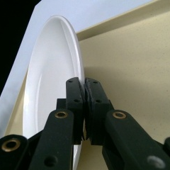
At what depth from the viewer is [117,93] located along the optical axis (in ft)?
0.537

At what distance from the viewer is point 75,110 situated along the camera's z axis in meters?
0.078

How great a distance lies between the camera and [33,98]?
246 millimetres

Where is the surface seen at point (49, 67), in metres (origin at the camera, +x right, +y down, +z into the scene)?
(-0.051, -0.025, 0.217)

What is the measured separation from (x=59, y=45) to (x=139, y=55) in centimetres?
9.6

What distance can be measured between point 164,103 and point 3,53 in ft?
3.576

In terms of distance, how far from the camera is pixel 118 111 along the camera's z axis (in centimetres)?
7.5

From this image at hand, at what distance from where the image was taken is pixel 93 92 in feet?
0.285

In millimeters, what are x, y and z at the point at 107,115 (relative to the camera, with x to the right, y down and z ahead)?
(10, 14, 72)

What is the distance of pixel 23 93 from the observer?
1.131 feet

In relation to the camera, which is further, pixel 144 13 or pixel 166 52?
pixel 144 13

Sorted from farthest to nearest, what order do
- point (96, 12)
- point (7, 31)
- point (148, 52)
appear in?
point (7, 31) → point (96, 12) → point (148, 52)

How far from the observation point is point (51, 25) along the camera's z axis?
0.189m

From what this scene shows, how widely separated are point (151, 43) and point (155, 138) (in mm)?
87

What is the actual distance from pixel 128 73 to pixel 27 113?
0.558 feet

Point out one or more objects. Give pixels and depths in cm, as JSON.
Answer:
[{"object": "plate", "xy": [53, 78], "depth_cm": 20.8}, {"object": "tray", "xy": [159, 71], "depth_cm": 14.0}]

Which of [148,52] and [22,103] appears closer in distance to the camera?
[148,52]

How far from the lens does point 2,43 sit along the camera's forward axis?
0.990 metres
